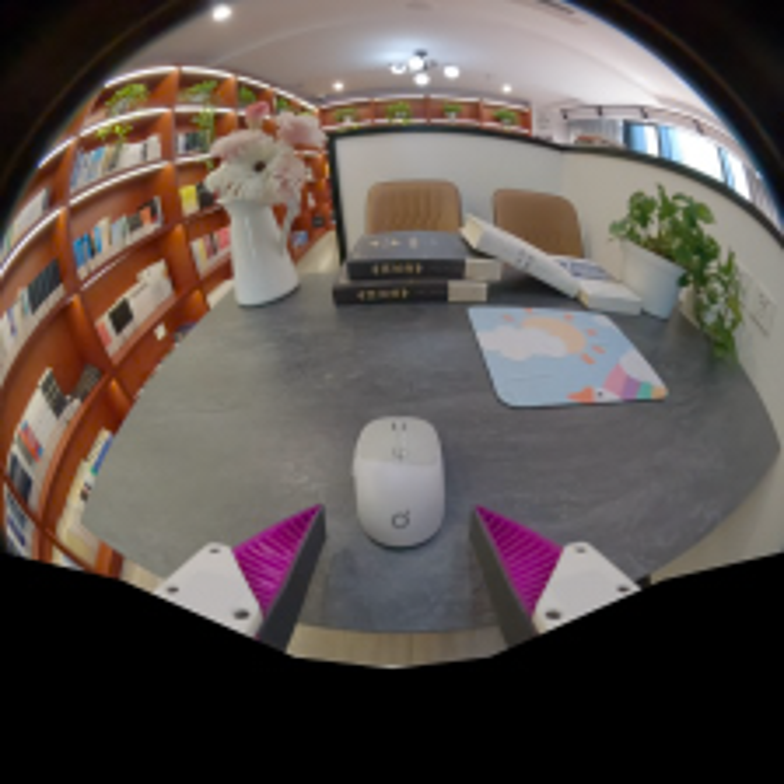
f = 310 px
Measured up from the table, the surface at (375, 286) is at 2.9 cm.
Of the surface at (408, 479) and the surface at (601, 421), the surface at (408, 479) is higher.
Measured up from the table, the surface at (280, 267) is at 5.1 cm.
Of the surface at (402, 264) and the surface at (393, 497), the surface at (402, 264) is higher.
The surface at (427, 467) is 3.6 cm above the table.
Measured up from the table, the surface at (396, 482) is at 3.7 cm.
